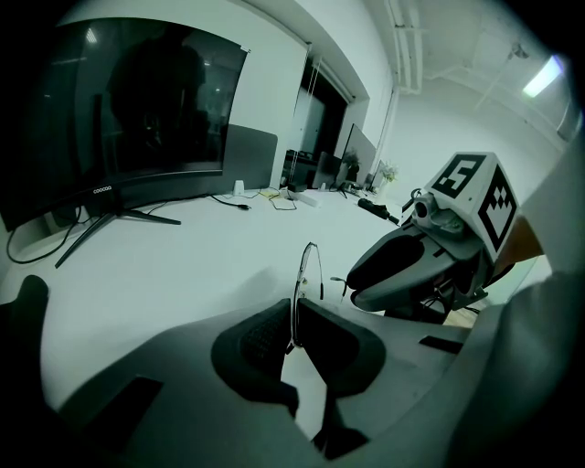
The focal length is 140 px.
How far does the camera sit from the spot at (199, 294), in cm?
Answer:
17.6 centimetres.
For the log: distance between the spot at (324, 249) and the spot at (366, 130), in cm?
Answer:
Somewhere around 181.3 centimetres.
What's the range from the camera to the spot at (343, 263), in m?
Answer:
The depth is 0.318 metres.
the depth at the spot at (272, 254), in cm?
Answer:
Somewhere near 29.2 centimetres.
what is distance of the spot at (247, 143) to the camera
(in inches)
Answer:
Its depth is about 17.7 inches.
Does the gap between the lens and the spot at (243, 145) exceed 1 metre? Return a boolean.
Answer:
False
